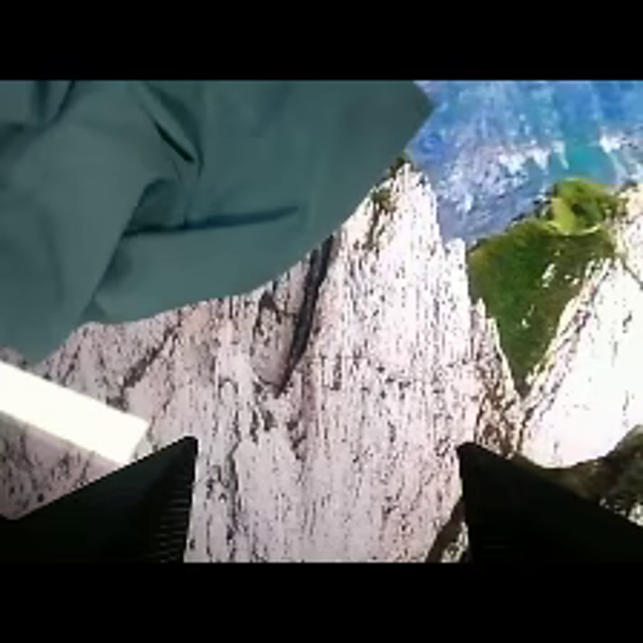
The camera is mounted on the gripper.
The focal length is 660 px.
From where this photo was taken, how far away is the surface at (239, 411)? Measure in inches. It's about 18.0 in away.
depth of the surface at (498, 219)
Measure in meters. It's roughly 0.364 m from the lens.
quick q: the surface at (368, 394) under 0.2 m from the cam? no
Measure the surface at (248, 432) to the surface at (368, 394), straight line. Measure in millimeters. Around 93 mm.
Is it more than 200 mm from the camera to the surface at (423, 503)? yes
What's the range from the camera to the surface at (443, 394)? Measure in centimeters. Roughly 39.4 cm from the viewpoint.
